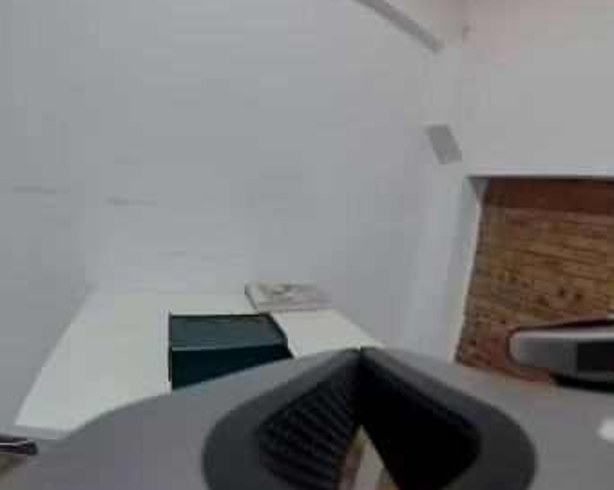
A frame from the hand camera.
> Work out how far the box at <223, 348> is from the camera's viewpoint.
509 millimetres
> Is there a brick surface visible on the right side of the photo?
Yes, a brick surface is visible on the right side.
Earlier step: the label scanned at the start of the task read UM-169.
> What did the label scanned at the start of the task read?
The label read UM-169.
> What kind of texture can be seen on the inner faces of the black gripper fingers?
The inner face that can be seen has a bumpy, grid-like texture.
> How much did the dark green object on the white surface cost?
The photo can't show what the dark green object cost.
